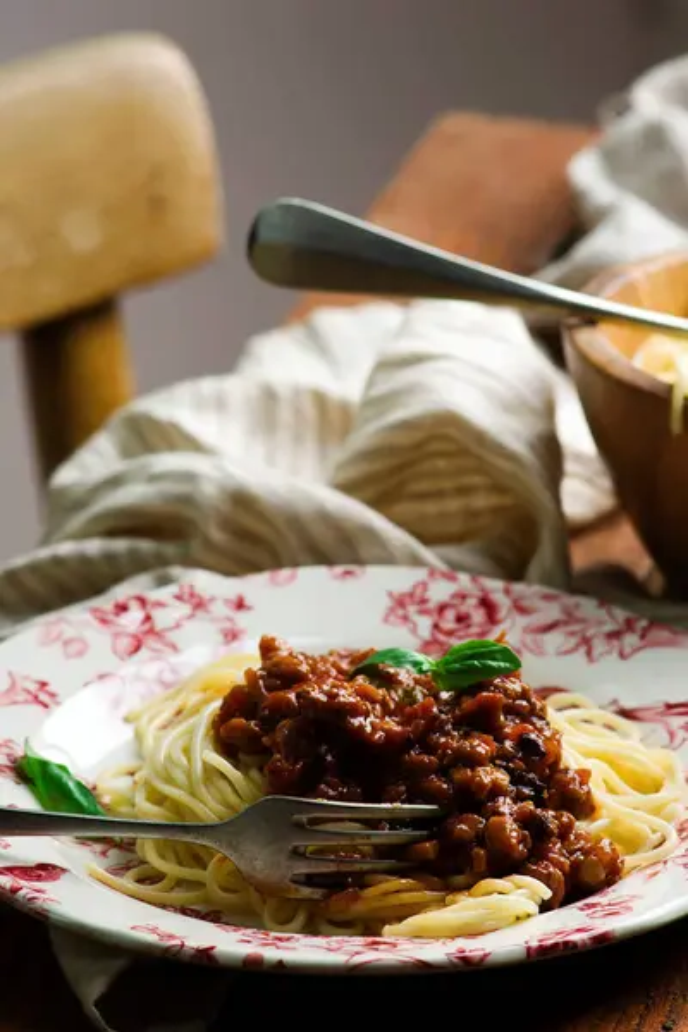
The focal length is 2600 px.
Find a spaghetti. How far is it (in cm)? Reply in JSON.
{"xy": [439, 883], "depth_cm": 72.7}
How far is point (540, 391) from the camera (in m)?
0.971
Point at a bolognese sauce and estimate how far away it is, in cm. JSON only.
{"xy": [425, 764], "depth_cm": 74.0}
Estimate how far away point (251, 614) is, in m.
0.863
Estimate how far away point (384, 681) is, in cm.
77.7
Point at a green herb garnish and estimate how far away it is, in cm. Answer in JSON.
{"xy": [451, 663], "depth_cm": 76.7}
